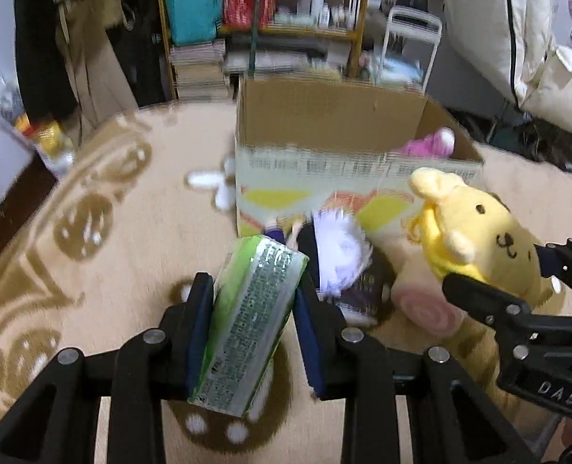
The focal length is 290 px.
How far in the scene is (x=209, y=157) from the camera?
1.193ft

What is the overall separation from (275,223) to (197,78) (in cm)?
87.1

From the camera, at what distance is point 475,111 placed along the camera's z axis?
50.69 inches

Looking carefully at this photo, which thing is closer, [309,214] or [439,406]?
[439,406]

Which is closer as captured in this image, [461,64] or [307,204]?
[307,204]

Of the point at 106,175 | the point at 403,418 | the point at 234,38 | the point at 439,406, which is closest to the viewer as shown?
the point at 439,406

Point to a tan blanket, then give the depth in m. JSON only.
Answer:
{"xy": [143, 257], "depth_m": 0.268}

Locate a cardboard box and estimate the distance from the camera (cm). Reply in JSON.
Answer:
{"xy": [304, 176], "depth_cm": 22.6}

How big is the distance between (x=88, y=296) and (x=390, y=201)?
0.307 m

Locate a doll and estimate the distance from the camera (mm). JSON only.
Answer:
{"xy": [332, 252], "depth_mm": 218}

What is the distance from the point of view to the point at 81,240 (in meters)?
0.281

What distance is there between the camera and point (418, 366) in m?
0.071

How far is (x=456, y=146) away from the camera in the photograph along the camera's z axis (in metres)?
0.279

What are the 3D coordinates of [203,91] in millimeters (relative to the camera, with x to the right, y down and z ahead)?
(-293, -512, 946)

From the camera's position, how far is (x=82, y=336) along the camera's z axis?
8.30 inches

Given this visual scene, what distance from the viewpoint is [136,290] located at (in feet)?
0.808

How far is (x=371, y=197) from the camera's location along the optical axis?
251 millimetres

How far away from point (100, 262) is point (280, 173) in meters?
0.213

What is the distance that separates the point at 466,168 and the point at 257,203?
199 millimetres

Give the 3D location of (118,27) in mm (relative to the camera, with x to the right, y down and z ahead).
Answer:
(-556, -698, 690)
